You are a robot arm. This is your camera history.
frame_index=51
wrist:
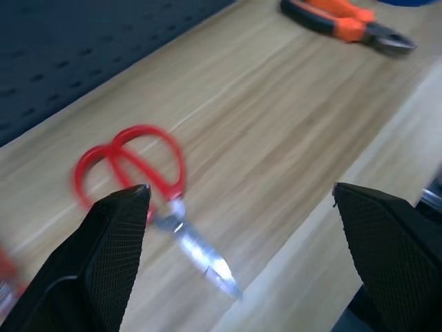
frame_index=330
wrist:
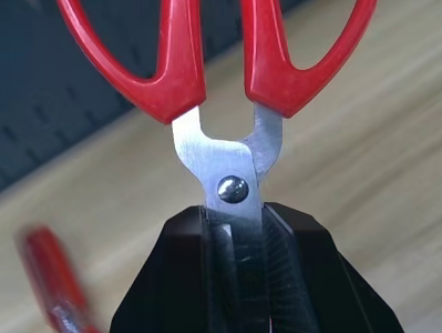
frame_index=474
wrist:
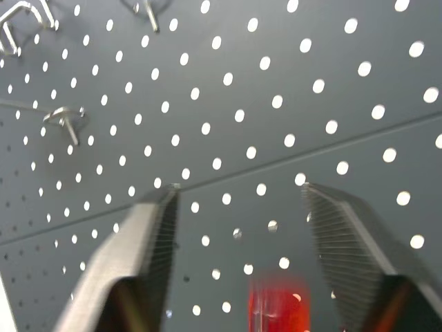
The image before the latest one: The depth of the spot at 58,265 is 24.9 cm.
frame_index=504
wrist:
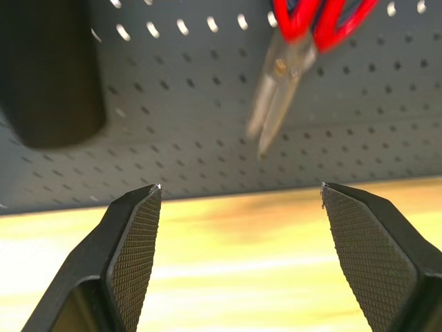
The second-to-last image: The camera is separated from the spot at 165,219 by 7.7 cm.
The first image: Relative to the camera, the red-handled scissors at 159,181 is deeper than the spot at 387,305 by 14.8 cm.
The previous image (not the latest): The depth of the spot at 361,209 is 7.5 cm.
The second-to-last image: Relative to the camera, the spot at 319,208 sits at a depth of 9.1 cm.
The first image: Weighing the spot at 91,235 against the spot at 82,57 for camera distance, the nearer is the spot at 91,235.
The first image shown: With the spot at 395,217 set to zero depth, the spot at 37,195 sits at 15.0 cm.
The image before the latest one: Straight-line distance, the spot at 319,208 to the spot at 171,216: 4.8 cm.
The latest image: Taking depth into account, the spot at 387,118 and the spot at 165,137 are 23.1 cm apart.
